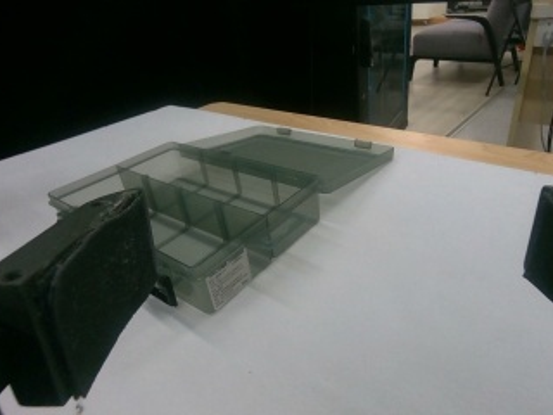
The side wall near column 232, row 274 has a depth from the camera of 0.247 m.
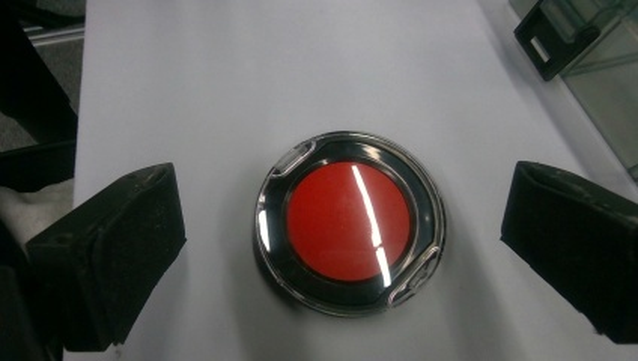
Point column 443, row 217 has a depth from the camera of 0.108 m.
